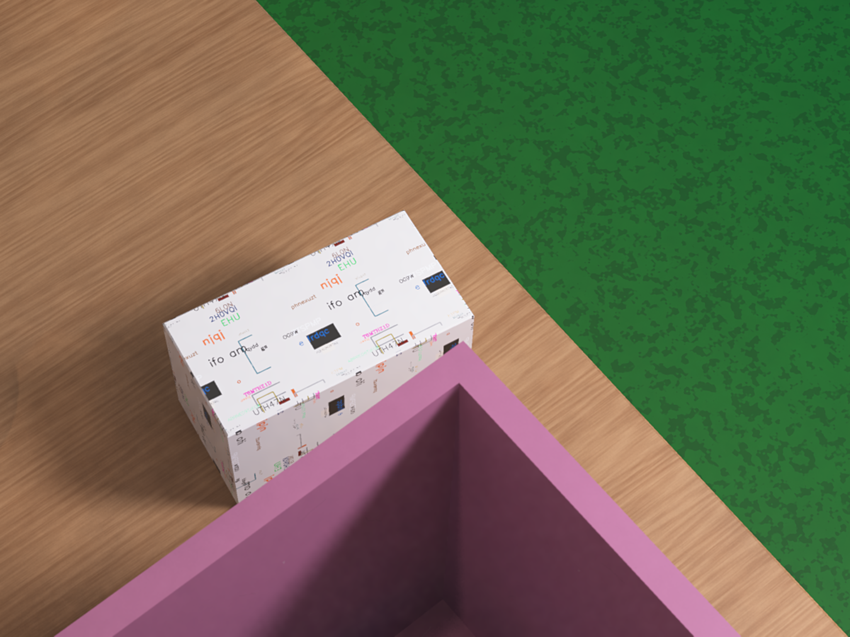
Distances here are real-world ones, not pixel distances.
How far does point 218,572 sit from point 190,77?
0.418 m

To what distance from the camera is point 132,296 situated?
36.83 inches

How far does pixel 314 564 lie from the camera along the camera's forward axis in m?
0.705

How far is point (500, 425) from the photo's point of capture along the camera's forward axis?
0.662 m

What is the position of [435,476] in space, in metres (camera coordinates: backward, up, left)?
(-0.727, -0.061, -0.004)

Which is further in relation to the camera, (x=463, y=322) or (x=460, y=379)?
(x=463, y=322)

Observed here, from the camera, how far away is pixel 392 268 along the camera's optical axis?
85.6 centimetres

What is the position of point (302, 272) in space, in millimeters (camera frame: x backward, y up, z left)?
(-854, 21, 55)

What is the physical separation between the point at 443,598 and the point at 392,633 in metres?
0.030

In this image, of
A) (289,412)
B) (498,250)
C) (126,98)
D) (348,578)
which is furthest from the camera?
(498,250)

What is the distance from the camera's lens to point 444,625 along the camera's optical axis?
0.853m

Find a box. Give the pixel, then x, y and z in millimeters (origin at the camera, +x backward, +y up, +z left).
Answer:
(312, 348), at (-835, -13, 50)

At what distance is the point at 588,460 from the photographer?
897mm

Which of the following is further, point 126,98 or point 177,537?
point 126,98

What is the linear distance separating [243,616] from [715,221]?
1.139 metres

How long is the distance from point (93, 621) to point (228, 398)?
0.210 meters

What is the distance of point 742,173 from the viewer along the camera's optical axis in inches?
70.50

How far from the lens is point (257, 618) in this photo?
0.707 metres
